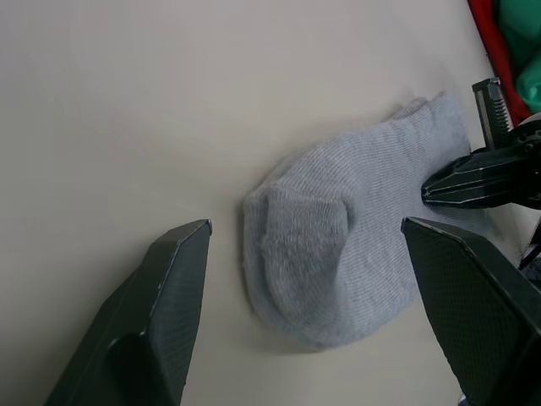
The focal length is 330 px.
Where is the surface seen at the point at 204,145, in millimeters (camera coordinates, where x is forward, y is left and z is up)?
(104, 20, 18)

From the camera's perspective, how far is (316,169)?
11.5cm

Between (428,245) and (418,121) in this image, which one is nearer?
(428,245)

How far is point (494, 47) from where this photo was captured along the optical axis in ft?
1.212

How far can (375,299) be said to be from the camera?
132 millimetres

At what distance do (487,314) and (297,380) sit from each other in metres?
0.067

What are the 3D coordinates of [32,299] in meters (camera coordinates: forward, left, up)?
(0.072, 0.052, -0.021)

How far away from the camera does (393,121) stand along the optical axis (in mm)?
167

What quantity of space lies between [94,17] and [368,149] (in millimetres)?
110

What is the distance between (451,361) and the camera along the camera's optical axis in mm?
75

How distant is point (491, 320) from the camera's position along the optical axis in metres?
0.063

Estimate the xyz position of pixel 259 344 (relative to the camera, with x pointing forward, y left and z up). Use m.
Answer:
(0.102, 0.003, -0.044)

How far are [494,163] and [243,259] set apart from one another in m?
0.164

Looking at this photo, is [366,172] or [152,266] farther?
[366,172]

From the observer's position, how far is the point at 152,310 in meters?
0.060

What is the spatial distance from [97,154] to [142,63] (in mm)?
30

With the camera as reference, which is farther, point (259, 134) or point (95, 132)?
point (259, 134)

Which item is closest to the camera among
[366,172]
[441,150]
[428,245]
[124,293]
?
[124,293]

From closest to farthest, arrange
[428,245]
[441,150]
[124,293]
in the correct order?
[124,293], [428,245], [441,150]

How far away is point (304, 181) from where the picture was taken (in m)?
0.110

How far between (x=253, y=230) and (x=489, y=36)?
41.1cm

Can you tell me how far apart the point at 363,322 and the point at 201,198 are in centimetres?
7.4

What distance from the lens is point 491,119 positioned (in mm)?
214
